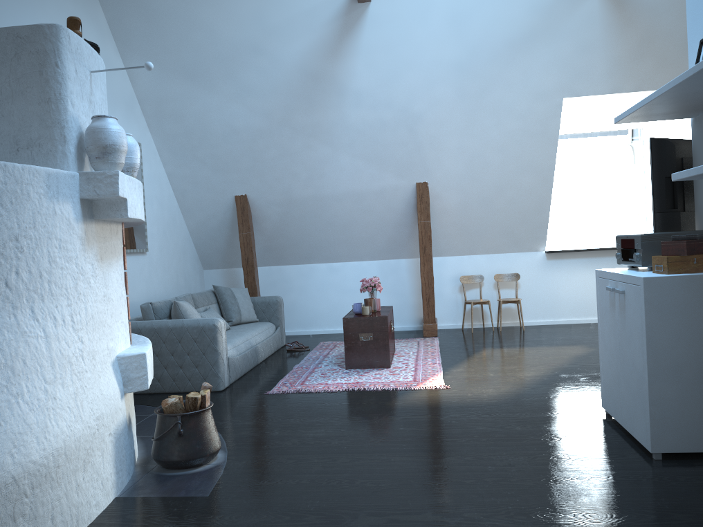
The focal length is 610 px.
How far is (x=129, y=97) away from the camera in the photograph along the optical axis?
656 centimetres

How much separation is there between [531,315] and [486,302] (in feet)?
2.33

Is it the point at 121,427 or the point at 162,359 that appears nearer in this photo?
the point at 121,427

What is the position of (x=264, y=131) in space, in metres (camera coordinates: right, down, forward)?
(-0.98, -1.49, 6.92)

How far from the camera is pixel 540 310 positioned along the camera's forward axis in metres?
7.92

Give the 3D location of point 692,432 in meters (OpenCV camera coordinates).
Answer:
(1.69, 0.84, 3.04)

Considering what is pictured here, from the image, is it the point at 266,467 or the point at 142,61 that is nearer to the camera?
the point at 266,467

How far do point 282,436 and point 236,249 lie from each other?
466cm

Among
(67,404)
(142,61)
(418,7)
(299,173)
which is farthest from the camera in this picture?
(299,173)

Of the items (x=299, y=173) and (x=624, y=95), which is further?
(x=299, y=173)

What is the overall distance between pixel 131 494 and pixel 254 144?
186 inches

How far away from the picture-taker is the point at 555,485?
284 cm

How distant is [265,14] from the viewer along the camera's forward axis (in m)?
6.03

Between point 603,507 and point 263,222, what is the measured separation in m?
5.88

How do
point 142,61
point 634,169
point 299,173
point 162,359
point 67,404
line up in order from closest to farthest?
point 67,404 → point 162,359 → point 142,61 → point 299,173 → point 634,169

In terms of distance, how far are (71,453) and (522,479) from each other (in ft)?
6.69

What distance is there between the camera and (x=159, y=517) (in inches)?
108

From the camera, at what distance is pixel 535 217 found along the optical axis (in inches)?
297

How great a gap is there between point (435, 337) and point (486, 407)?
3.17 meters

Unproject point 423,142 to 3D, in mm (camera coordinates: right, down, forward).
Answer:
(813, -1366, 6901)

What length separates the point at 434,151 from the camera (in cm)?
698

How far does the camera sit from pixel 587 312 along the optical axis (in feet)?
25.8

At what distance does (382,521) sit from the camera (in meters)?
2.57
